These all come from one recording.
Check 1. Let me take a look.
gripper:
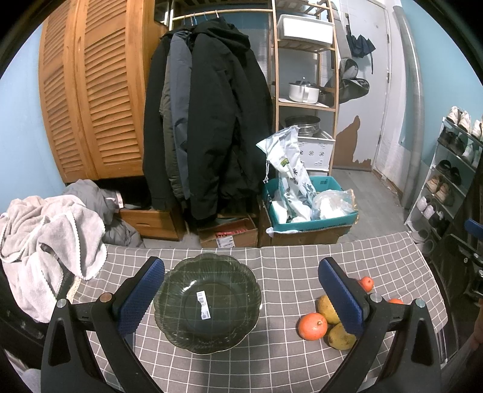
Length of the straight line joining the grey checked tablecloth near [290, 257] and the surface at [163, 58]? I'd say 767mm.
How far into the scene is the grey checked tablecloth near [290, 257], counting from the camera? Roughly 469mm.
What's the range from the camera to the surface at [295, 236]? Around 644mm.
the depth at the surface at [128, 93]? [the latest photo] The depth is 513mm.
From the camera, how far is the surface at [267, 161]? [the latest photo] 581mm or so.
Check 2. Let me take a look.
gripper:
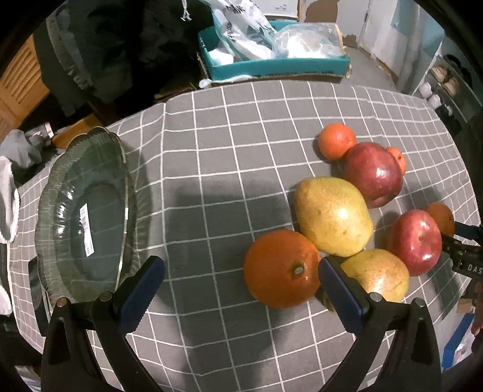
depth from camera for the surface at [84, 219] About 191mm.
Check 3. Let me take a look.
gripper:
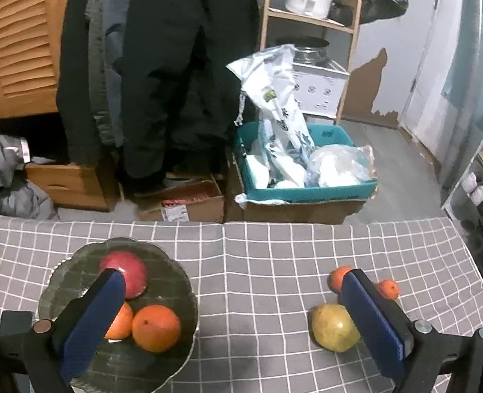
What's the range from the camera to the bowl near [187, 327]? The bowl near [187, 327] sits about 301mm away.
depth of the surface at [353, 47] The depth is 670mm.
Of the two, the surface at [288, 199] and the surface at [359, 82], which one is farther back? The surface at [359, 82], by depth.
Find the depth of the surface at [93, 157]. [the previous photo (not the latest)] 181mm or so.
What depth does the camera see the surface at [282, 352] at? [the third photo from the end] It's roughly 273mm from the lens.
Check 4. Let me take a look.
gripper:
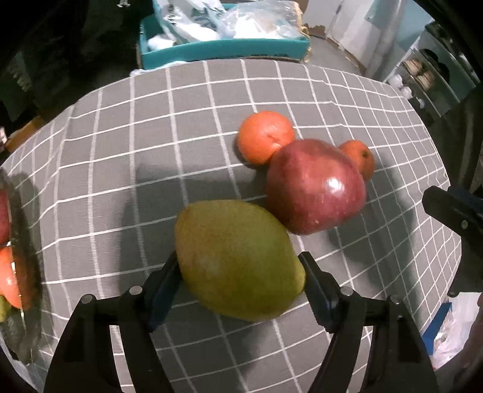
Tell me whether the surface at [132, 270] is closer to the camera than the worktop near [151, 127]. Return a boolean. true
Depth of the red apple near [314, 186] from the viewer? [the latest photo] 95mm.
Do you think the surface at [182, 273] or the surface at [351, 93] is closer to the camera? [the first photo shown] the surface at [182, 273]
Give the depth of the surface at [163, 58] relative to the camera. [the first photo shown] It's about 458mm away.
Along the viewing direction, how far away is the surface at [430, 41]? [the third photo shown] Maybe 1220mm.
